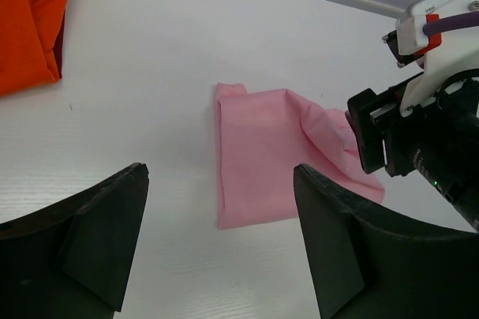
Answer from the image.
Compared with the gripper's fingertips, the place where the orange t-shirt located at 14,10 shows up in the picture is higher.
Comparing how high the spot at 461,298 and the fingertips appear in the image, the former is lower.
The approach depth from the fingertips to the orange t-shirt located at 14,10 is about 21 centimetres.
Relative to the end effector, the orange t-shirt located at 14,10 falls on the left.
